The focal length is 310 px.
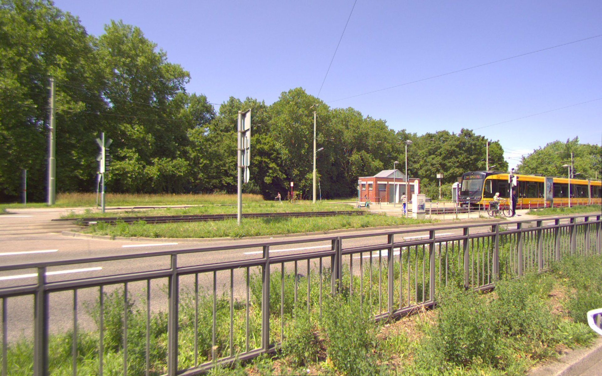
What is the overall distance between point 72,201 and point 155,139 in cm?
1877

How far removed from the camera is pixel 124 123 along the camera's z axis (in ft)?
124

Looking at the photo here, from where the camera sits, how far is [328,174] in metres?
77.7

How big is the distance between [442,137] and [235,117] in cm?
6883

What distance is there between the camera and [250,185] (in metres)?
52.1

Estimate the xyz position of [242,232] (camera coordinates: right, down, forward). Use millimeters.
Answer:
(-2178, 1459, 11126)

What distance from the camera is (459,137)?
2595 inches

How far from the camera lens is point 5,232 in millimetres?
10305

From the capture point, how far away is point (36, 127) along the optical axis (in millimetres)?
30142

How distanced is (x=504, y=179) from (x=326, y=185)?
45216mm

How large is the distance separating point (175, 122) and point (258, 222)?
40.6 metres

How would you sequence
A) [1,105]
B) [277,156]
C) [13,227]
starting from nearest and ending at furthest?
[13,227] < [1,105] < [277,156]

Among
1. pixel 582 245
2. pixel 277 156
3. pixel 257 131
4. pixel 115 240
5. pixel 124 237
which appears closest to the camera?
pixel 582 245

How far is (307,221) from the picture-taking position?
13.2m

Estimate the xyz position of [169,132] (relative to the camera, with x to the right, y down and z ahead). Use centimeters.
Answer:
(-1917, -799, 4431)

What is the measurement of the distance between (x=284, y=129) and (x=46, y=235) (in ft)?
167

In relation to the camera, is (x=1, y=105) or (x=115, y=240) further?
(x=1, y=105)

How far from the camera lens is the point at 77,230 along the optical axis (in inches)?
405

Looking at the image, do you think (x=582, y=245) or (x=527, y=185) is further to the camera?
(x=527, y=185)

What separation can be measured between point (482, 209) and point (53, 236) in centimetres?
2624

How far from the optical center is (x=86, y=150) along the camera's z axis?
36348 mm

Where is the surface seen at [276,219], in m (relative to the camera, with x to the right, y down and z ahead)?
(-1.12, 1.18, 12.84)
